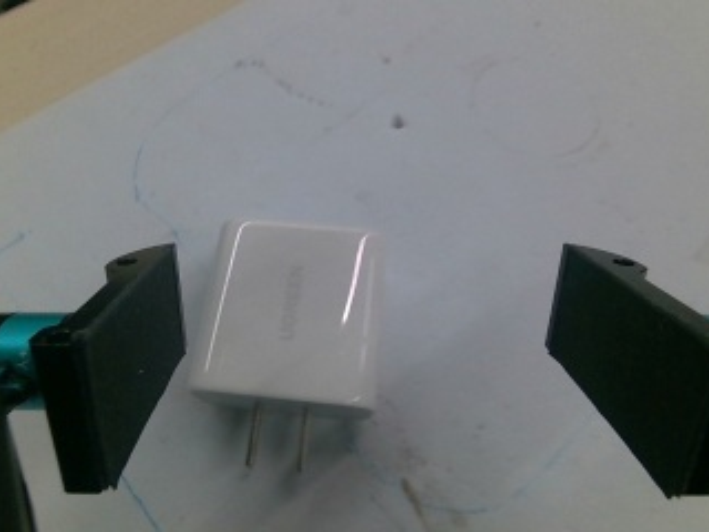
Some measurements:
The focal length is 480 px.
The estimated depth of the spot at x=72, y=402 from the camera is 7 cm.
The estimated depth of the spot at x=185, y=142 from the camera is 18 cm.
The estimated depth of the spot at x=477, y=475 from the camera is 14 cm.
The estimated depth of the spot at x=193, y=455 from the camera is 13 cm.
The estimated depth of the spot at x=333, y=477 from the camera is 13 cm.
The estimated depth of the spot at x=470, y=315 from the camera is 16 cm.
